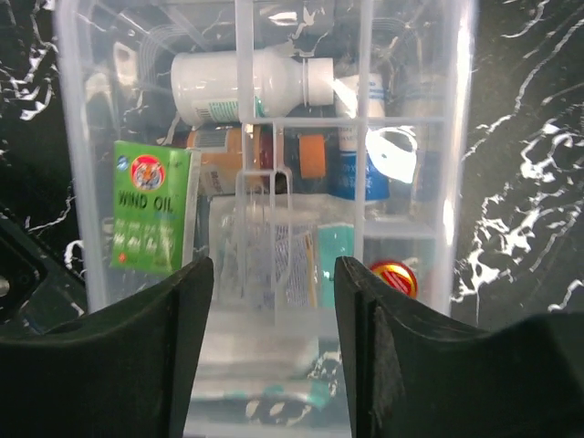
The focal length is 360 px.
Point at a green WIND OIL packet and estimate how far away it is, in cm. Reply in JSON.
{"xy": [151, 220], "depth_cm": 15.3}
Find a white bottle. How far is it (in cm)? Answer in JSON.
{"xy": [214, 82], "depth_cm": 22.1}
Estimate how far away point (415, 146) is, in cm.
22.6
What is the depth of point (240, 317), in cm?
16.6
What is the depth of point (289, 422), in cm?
17.3
